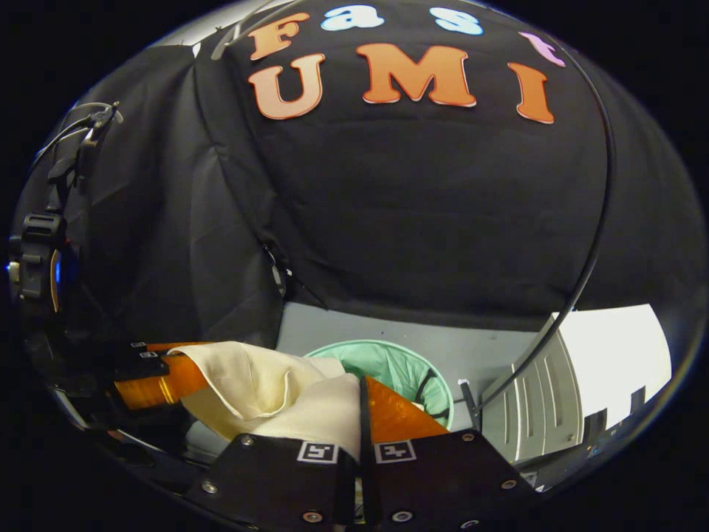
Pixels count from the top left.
| closest to lens, the spot at pixel (x=450, y=146) or the spot at pixel (x=462, y=338) | spot at pixel (x=450, y=146) |
| the spot at pixel (x=302, y=123) to the spot at pixel (x=450, y=146) dist (cm) | 50.6 |
| nearest pick (the spot at pixel (x=299, y=199), the spot at pixel (x=495, y=167)) | spot at pixel (x=495, y=167) |
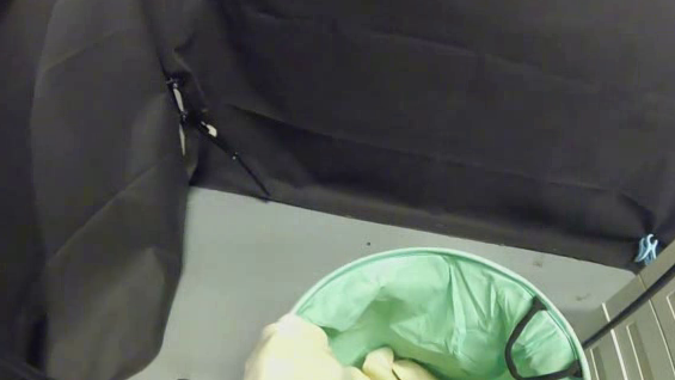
| the spot at pixel (x=458, y=240) to the grey floor at (x=234, y=264) dist (cm) | 63.0 |
| nearest pick (the grey floor at (x=234, y=264), the spot at pixel (x=152, y=100)) | spot at pixel (x=152, y=100) |
